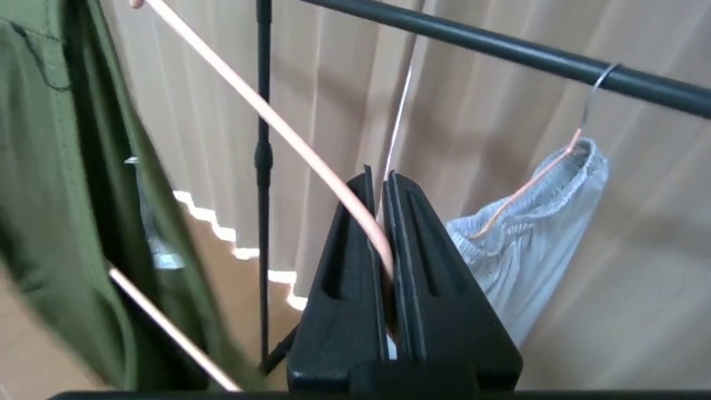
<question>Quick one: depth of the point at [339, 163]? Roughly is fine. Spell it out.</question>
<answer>eight hundred thirty-seven millimetres</answer>
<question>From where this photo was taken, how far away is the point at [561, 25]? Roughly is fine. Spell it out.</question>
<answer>four hundred ninety-one millimetres</answer>
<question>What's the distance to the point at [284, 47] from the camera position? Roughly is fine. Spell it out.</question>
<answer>seven hundred forty-one millimetres</answer>
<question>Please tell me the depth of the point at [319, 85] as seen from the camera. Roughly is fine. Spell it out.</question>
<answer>seven hundred forty millimetres</answer>
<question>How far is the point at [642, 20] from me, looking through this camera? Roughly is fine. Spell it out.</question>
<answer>four hundred fifty-four millimetres</answer>
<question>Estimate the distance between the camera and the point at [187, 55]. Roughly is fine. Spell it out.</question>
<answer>nine hundred twenty-one millimetres</answer>
